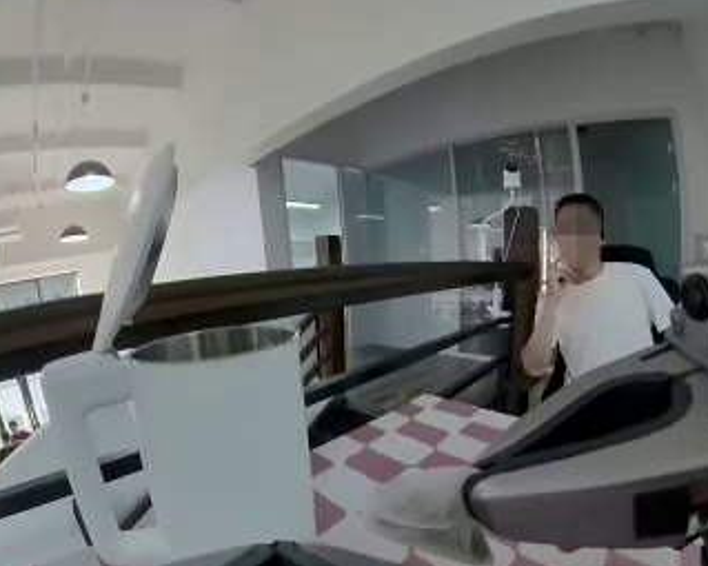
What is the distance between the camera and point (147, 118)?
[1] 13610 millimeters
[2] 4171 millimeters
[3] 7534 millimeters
2
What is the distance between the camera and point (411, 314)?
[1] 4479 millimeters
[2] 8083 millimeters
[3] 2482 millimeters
1
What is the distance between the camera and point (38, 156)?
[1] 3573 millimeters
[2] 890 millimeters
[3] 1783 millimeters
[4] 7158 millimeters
1
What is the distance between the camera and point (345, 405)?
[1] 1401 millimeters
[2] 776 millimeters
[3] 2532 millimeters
3
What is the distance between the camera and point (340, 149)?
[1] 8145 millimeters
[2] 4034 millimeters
2
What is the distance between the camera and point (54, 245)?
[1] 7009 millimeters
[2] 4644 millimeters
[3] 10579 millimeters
2
